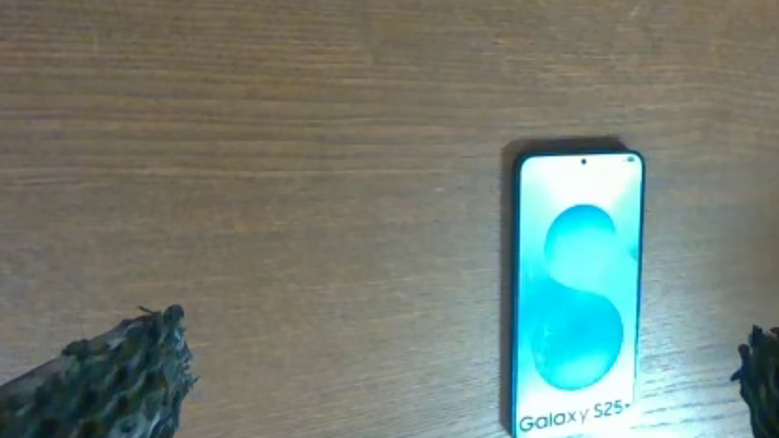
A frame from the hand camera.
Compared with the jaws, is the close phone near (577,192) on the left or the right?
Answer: Looks like right.
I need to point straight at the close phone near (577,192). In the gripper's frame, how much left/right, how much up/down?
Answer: You'd move 5.3cm to the right and 9.3cm down.
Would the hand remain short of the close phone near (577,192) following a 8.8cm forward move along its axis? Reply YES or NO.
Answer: YES
